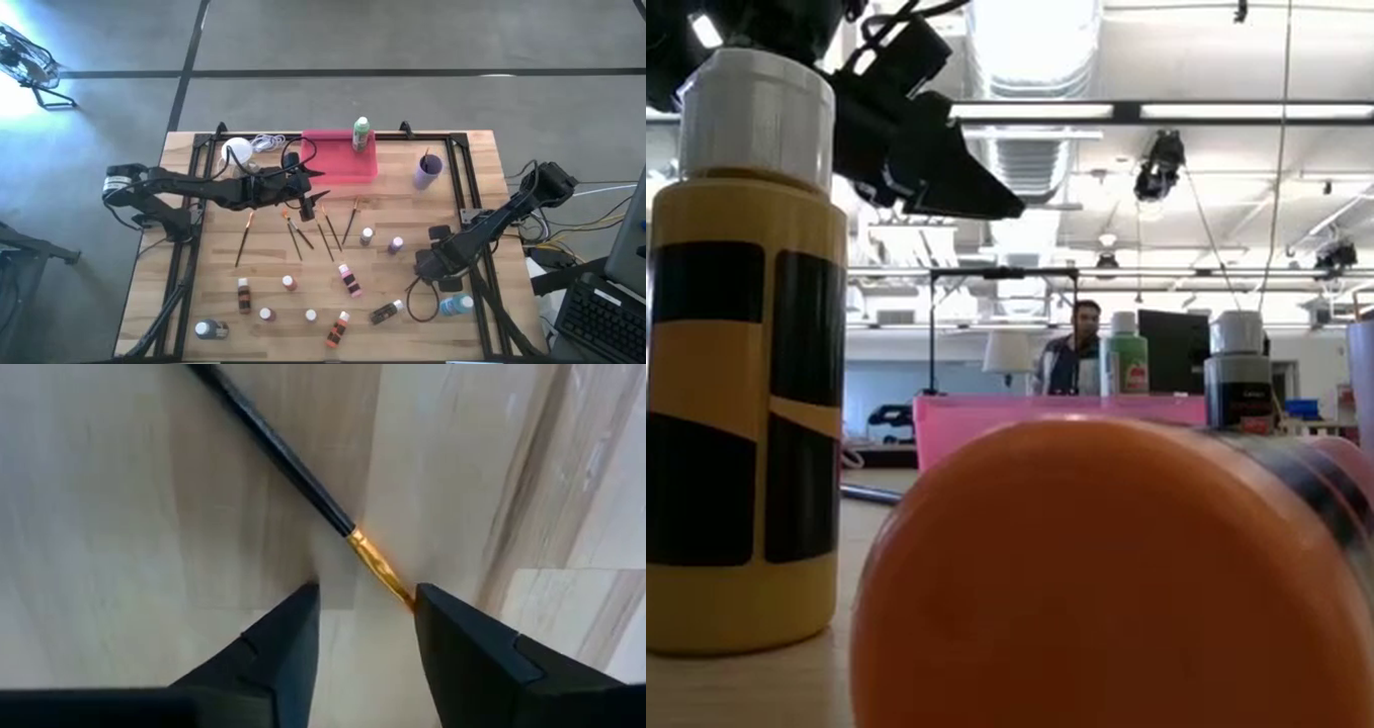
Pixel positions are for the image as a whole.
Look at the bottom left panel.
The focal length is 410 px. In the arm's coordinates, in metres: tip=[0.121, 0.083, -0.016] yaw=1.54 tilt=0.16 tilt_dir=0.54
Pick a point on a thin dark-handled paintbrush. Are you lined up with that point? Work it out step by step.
Thin dark-handled paintbrush: pixel (254, 418)
Spot straight below the gripper: (377, 604)
Offset right in the picture ~ -0.028 m
Offset up in the picture ~ 0.051 m
Picture right, in the arm's axes = (cos(yaw), sin(yaw)) = (cos(1.54), sin(1.54)) = (0.031, 1.000)
Picture up, in the arm's axes = (-sin(yaw), cos(yaw)) = (-1.000, 0.031)
Move = offset right * picture right + offset up * picture up = -0.028 * (0.031, 1.000) + 0.051 * (-1.000, 0.031) = (-0.052, -0.026) m
New position = tip + move = (0.121, 0.083) + (-0.052, -0.026) = (0.069, 0.057) m
Distance to move = sqrt((-0.052)**2 + (-0.026)**2) = 0.058 m
Lined up (within 0.02 m)? 0.058 >= 0.02, so no
